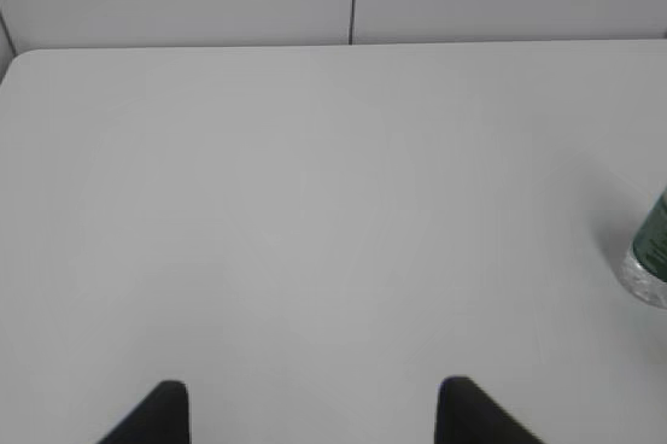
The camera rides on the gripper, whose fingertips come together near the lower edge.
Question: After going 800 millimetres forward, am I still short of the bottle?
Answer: no

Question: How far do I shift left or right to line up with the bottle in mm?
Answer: right: 260 millimetres

